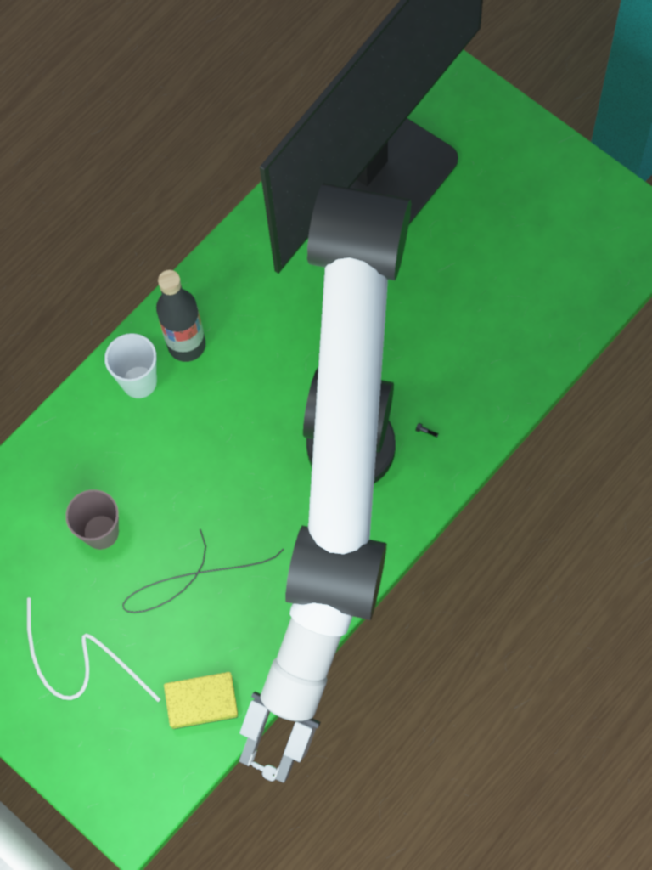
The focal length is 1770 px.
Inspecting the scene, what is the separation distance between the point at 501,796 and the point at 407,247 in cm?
104.2

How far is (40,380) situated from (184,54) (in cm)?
77.8

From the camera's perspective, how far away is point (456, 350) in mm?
2703

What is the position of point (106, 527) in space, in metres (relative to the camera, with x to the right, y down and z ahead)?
(-0.324, 0.136, 2.621)

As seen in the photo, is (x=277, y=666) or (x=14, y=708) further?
(x=14, y=708)

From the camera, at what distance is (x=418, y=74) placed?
265.1cm

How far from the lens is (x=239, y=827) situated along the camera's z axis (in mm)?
3175

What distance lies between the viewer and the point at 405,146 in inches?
110.82

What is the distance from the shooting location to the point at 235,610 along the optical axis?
101.39 inches

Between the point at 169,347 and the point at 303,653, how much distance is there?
24.96 inches

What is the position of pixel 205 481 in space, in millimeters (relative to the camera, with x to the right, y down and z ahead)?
(-179, 69, 2645)

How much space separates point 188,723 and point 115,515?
323 millimetres

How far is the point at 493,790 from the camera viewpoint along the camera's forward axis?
10.438ft

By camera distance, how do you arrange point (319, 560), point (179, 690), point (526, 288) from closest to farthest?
point (319, 560)
point (179, 690)
point (526, 288)

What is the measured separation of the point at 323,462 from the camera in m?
2.20

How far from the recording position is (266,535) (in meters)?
2.61

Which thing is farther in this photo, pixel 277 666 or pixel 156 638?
pixel 156 638
